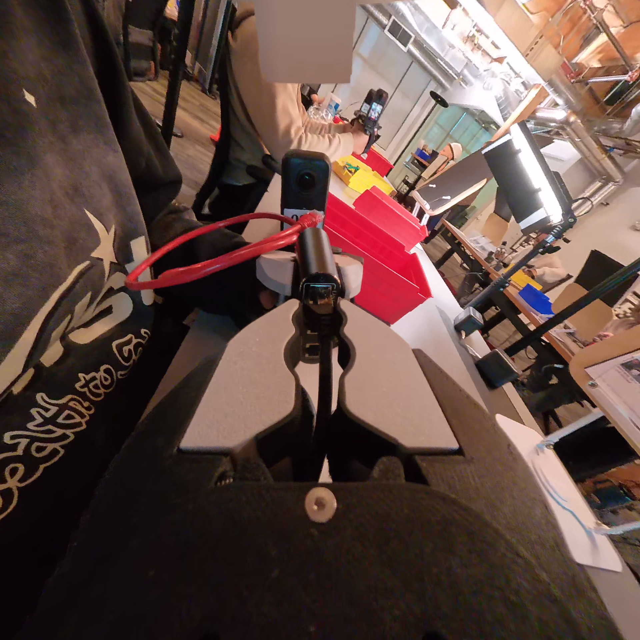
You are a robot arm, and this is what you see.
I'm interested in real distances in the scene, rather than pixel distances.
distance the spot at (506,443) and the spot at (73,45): The estimated distance from the spot at (73,45) to the spot at (506,443) is 33.2 centimetres.
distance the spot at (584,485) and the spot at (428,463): The estimated distance from the spot at (428,463) to the spot at (584,485) is 294.4 centimetres.
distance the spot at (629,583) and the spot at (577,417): The estimated distance from the spot at (577,417) to the spot at (629,583) is 284.8 centimetres.
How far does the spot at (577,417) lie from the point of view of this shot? The camera's distance to the spot at (577,417) comes out to 247.7 centimetres.
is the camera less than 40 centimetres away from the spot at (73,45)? Yep.
